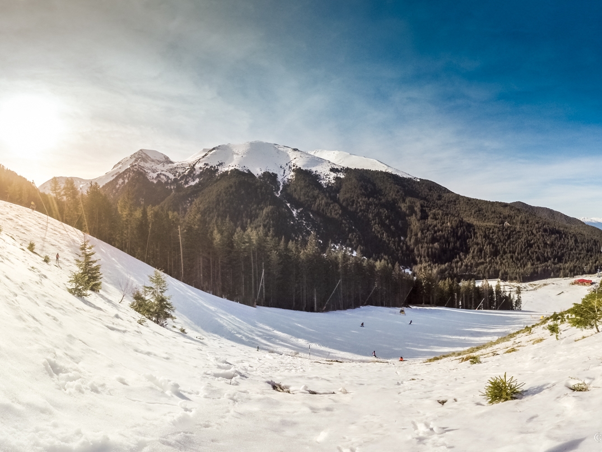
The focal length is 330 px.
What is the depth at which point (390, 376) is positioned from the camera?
43.0 ft

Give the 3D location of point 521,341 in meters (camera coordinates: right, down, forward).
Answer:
(9.88, 5.29, 16.32)

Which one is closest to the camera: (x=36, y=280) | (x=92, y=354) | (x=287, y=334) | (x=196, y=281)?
(x=92, y=354)

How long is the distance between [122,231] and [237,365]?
49.8 metres

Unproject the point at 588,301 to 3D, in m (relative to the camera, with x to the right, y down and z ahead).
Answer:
(9.10, 2.42, 11.70)

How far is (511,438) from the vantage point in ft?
17.4

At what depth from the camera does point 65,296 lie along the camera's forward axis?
1080cm

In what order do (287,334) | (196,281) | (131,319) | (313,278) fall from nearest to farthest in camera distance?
(131,319)
(287,334)
(196,281)
(313,278)

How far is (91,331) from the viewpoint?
885cm

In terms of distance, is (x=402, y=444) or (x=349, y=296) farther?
(x=349, y=296)

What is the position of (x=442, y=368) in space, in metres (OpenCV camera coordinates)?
(5.74, 5.89, 14.46)

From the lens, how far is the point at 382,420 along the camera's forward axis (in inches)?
280

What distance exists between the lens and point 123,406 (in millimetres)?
5578

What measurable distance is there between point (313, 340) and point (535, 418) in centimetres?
2829

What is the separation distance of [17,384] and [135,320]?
10.3m

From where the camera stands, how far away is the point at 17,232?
2549 centimetres

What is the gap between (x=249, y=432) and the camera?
5889mm

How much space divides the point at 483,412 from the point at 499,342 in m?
15.6

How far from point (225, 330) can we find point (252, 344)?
10.9 feet

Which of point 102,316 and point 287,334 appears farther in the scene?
point 287,334

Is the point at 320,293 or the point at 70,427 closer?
the point at 70,427

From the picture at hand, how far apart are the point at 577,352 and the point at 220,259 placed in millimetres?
53692

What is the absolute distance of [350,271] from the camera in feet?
254
